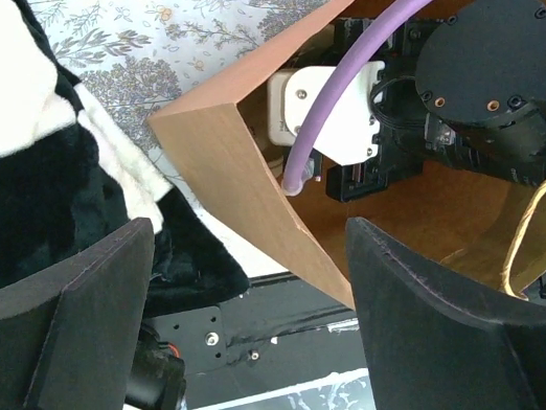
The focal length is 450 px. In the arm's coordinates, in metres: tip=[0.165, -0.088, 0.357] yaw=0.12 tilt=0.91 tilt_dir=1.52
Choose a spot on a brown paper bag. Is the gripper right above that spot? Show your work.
Brown paper bag: pixel (451, 211)
Spot straight below the gripper: (193, 188)
Offset right in the picture ≈ 0.163 m
Offset up in the picture ≈ -0.011 m
Picture right, in the arm's axes = (cos(yaw), sin(yaw)) = (cos(0.12), sin(0.12)) = (0.993, 0.120)
Picture up, in the arm's axes = (-sin(yaw), cos(yaw)) = (-0.120, 0.993)
Move = offset right × picture right + offset up × picture up = 0.163 × (0.993, 0.120) + (-0.011) × (-0.120, 0.993) = (0.163, 0.009) m
New position = tip + move = (0.165, -0.088) + (0.163, 0.009) = (0.328, -0.079) m
Distance to move = √(0.163² + 0.009²) = 0.163 m
Lined up (within 0.02 m)? 0.163 ≥ 0.02, so no
